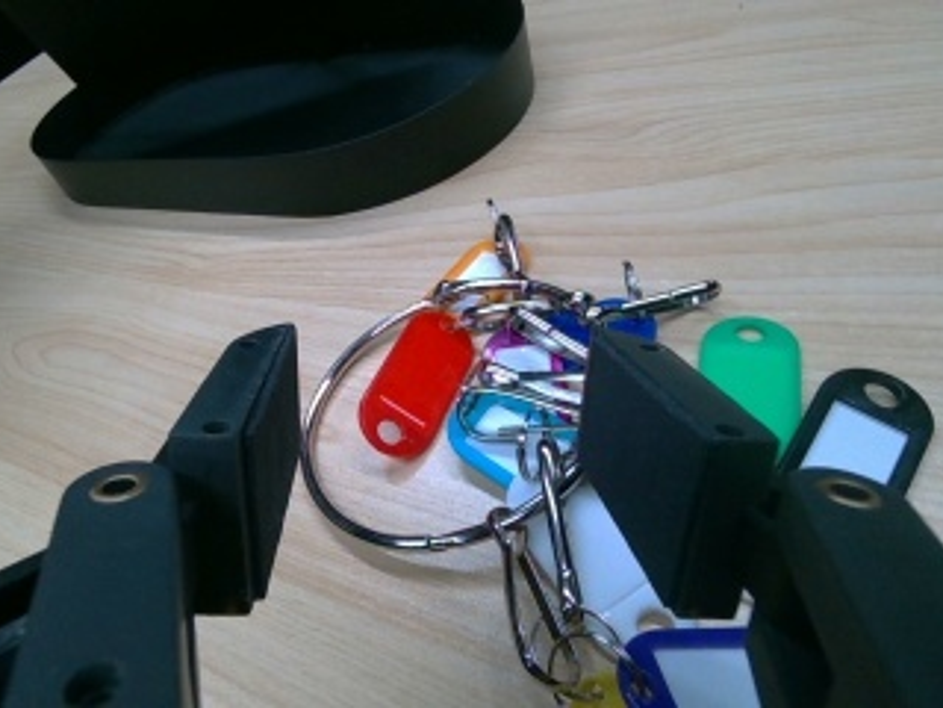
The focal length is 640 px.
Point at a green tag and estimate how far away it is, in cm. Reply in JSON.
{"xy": [749, 349], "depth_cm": 15.7}
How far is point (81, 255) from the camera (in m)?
0.311
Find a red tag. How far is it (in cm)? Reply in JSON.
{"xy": [414, 390], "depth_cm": 17.3}
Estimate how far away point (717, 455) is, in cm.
7.0
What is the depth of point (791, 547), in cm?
6.5
